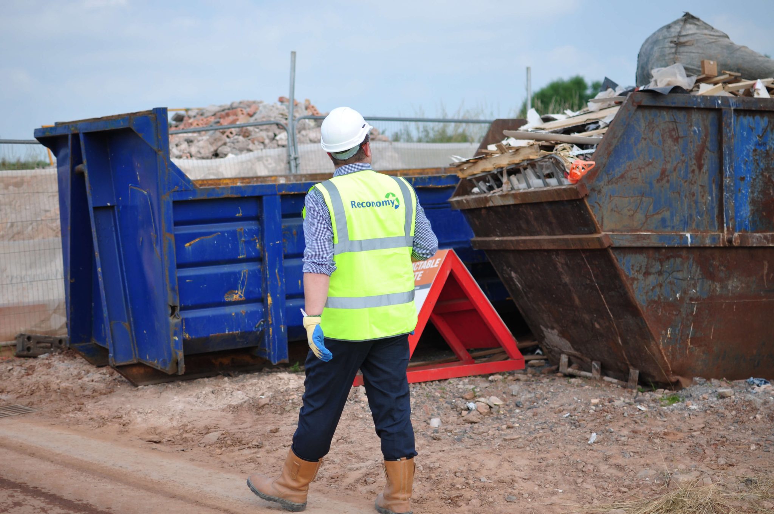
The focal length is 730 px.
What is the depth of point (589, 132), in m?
4.785
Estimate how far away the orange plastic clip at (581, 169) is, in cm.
413.3
